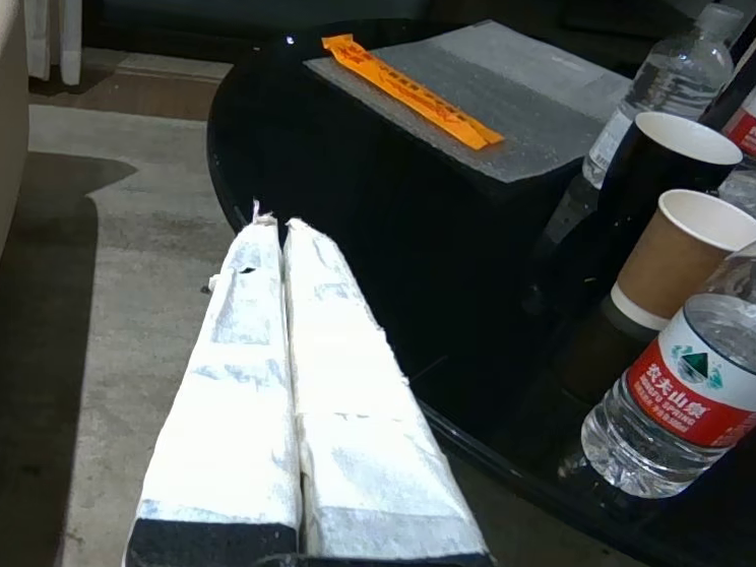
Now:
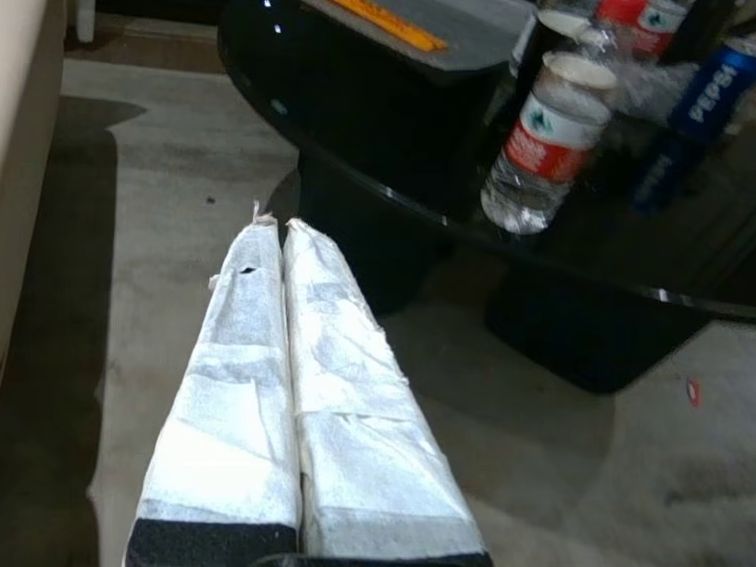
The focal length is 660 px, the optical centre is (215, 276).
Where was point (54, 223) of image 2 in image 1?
[16, 326]
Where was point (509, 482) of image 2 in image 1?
out of view
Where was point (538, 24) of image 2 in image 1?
[635, 130]
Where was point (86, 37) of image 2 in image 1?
[72, 79]
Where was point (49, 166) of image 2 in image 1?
[16, 247]
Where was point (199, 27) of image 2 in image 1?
[202, 65]
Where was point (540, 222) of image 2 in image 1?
[676, 486]
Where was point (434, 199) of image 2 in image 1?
[510, 433]
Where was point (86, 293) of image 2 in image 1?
[48, 426]
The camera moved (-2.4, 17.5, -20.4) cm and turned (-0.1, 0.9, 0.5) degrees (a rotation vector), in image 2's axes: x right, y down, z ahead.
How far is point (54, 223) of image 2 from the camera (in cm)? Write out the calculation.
Match in image 1: (16, 326)
Lens distortion: small
With the camera's turn undone = (16, 326) rotated by (0.1, -0.9, -0.5) degrees = (5, 327)
Parallax in y = 327 − 223 = 104 px
Pixels from centre = 327 − 276 = 51 px
Depth = (focal length × move down − pixels from centre × move ahead) / parallax = (660 × 17.5 − 51 × (-20.4)) / 104 = (11550 − (-1040.4)) / 104 = 12590.4 / 104 = 121.1 cm
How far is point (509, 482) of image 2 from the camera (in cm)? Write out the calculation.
Match in image 1: out of view, so can't triangulate
Estimated depth ≈ 93.0 cm
